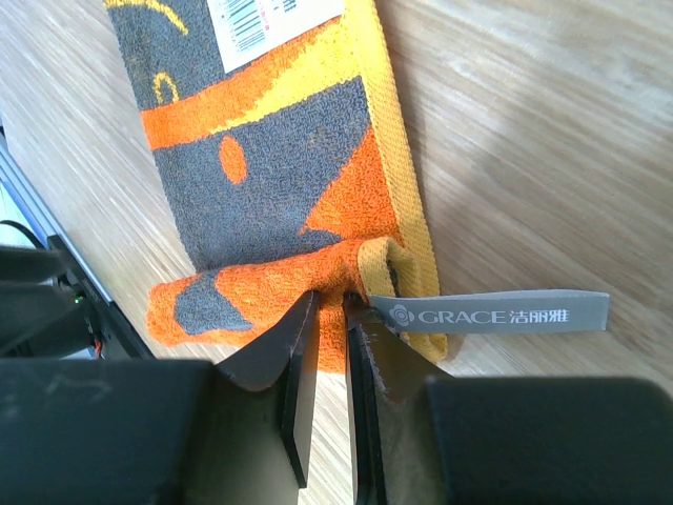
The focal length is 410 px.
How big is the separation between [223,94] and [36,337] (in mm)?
332

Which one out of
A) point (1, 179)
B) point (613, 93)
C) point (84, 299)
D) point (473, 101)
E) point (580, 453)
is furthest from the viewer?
point (1, 179)

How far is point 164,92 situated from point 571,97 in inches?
6.53

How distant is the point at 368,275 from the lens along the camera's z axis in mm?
124

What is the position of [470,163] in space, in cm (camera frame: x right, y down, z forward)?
(3.8, -2.5, 11.7)

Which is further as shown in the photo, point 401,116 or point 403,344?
point 401,116

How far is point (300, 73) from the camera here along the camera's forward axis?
137 mm

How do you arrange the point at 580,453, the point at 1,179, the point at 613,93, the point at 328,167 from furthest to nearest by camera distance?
1. the point at 1,179
2. the point at 328,167
3. the point at 613,93
4. the point at 580,453

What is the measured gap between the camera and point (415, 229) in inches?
5.08

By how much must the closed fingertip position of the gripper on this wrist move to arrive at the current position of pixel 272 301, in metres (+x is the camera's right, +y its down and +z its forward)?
(-0.022, 0.001, 0.006)

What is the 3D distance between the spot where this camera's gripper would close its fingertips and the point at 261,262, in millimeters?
43

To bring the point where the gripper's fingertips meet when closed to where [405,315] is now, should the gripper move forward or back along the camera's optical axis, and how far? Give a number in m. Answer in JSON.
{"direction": "back", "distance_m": 0.028}

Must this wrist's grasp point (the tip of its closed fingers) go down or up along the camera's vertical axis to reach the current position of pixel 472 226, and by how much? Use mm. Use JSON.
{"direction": "up", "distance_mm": 25}

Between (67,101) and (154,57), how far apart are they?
7.23 inches

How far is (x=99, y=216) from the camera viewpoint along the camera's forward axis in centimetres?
34.3

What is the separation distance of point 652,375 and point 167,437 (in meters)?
0.12

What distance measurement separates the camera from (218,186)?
182 mm

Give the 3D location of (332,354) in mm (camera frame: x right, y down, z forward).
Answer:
(-2, 38, 153)

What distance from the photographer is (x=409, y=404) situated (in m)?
0.04

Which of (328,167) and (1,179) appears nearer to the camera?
(328,167)

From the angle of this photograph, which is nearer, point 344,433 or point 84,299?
point 344,433

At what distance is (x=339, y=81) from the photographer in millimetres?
129

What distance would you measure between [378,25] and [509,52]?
0.127 ft

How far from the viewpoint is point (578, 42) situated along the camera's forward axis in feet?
0.30

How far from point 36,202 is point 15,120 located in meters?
0.09

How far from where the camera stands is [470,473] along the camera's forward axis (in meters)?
0.03

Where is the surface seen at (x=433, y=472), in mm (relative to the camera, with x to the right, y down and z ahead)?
(8, 18, 34)
